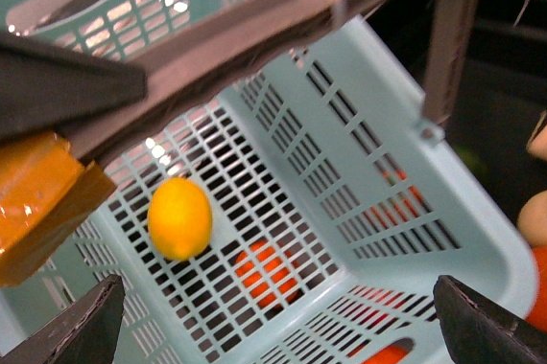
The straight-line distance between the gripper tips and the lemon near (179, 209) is 28 centimetres.
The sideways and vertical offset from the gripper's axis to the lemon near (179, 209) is 7 centimetres left and 12 centimetres down.
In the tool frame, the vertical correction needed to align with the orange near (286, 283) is 22 centimetres down.
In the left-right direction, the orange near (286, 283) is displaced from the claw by 4 centimetres right.
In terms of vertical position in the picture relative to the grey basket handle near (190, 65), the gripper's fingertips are further down.
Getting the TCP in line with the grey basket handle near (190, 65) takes 3 centimetres left and 5 centimetres up.
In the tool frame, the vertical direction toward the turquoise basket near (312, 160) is down.
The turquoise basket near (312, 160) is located 28 centimetres from the end effector's fingertips.
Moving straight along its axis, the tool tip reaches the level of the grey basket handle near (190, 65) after 5 centimetres.
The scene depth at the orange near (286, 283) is 42 centimetres.
